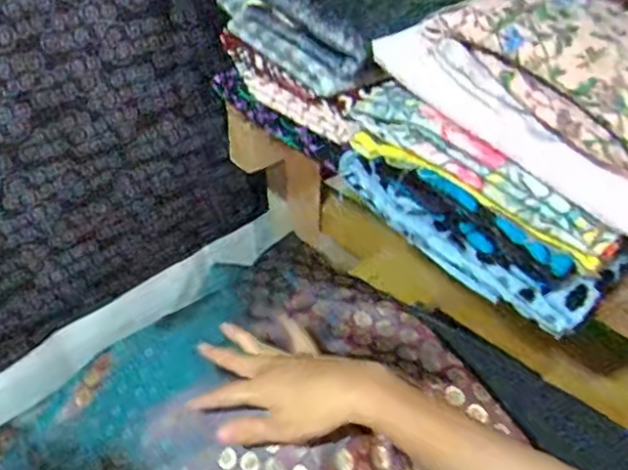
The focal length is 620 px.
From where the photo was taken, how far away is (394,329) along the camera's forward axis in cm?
57.9

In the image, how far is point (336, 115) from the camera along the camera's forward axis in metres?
0.500

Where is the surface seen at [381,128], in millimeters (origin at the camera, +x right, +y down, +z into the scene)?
(48, -76, 450)

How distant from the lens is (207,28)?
0.637 meters

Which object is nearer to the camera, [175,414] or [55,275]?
[175,414]

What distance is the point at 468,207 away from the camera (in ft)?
1.368

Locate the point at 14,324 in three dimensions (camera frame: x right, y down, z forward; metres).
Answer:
(-0.320, 0.096, 0.641)

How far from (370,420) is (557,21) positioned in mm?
289

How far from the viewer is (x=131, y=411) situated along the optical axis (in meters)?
0.561

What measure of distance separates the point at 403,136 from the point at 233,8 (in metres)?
0.218

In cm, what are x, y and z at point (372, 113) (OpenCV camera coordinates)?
(4.1, -8.8, 45.4)

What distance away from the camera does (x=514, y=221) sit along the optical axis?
0.400 m

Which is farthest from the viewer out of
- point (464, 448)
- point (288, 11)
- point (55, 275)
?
point (55, 275)

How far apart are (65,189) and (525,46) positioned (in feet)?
1.494

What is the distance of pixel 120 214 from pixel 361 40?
354 mm

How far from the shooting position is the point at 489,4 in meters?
0.392

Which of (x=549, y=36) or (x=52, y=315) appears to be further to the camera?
(x=52, y=315)

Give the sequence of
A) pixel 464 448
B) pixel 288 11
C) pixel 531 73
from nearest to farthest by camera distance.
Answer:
pixel 531 73 < pixel 464 448 < pixel 288 11

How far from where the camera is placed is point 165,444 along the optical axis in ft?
1.739

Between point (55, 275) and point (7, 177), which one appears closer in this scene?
point (7, 177)

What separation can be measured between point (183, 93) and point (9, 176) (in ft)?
0.661

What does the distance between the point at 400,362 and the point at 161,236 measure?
0.345 meters

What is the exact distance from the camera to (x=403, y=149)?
1.449 ft
